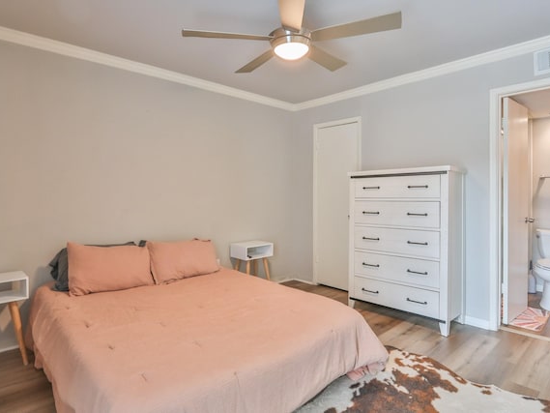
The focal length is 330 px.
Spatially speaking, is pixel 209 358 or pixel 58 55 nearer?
pixel 209 358

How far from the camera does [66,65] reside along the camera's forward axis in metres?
2.81

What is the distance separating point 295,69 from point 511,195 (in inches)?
92.1

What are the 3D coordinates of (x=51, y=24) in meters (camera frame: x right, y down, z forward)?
(-1.60, -1.30, 2.43)

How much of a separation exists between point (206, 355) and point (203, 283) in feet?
4.08

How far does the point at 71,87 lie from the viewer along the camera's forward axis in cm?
284

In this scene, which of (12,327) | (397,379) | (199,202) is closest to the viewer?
(397,379)

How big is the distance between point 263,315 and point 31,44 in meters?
2.73

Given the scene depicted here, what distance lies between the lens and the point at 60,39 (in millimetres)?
2665

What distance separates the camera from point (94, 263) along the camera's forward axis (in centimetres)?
256

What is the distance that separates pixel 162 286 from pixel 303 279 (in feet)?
7.46

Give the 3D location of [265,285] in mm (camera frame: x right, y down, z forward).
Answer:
(-75, 633, 2652)

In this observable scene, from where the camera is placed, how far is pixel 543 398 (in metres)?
1.89

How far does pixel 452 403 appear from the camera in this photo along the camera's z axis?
6.04ft

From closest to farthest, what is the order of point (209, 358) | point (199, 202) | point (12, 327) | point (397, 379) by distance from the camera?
1. point (209, 358)
2. point (397, 379)
3. point (12, 327)
4. point (199, 202)

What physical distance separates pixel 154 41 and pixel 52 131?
1.11m

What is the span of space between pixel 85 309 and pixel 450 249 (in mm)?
2787

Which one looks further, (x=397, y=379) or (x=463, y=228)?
(x=463, y=228)

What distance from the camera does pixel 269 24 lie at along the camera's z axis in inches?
94.1

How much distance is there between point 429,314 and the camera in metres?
2.82

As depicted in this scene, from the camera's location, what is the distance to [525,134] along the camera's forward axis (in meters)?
3.31

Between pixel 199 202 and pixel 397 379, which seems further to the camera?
pixel 199 202

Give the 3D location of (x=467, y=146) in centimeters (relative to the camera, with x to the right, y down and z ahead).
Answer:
(177, -55, 300)
